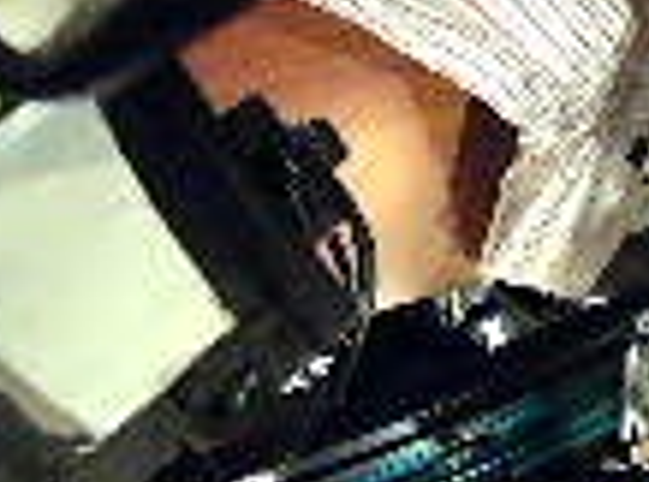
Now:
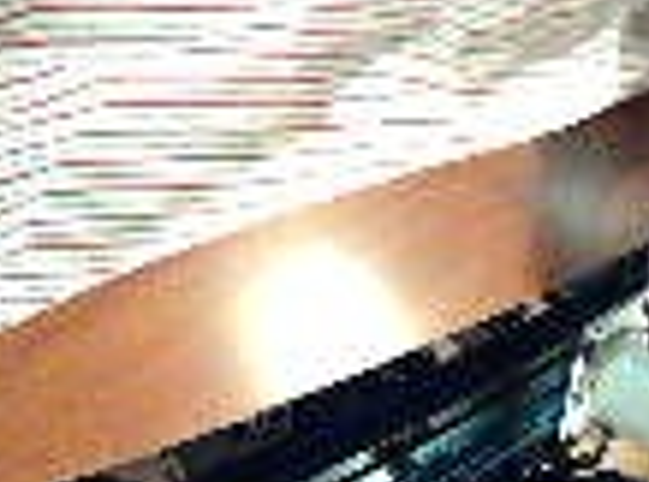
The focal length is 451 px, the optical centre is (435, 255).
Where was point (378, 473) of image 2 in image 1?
[425, 441]
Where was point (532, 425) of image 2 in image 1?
[588, 421]
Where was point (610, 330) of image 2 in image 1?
out of view
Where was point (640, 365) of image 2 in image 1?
out of view
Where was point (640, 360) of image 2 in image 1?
out of view
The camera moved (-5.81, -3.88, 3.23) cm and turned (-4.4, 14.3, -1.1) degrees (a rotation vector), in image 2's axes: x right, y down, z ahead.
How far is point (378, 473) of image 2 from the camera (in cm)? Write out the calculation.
In image 1: (425, 441)
Lens distortion: too large to triangulate
Estimated depth ≈ 31.6 cm
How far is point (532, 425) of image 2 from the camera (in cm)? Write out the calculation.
In image 1: (588, 421)
Lens distortion: too large to triangulate
Estimated depth ≈ 43.7 cm
